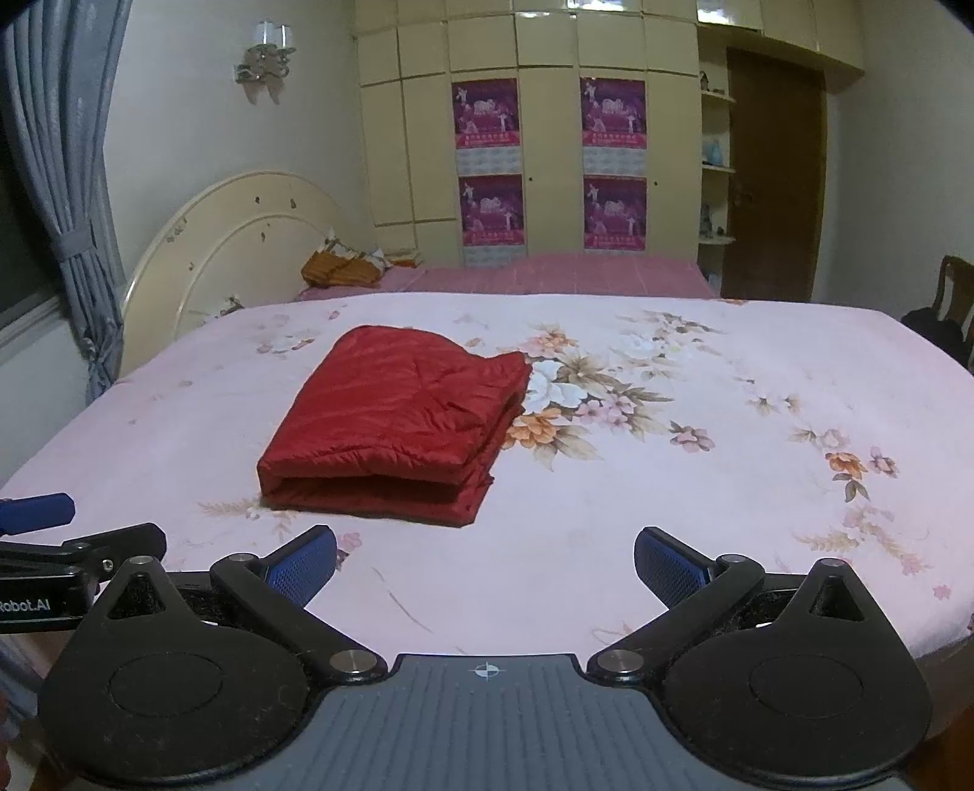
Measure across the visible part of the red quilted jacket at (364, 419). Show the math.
Real span ≈ 24.4 cm
Endpoints: (288, 412), (505, 434)
Span in the image = √((505 − 288)² + (434 − 412)²) = 218 px
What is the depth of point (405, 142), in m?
2.481
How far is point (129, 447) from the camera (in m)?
0.526
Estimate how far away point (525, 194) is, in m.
2.600
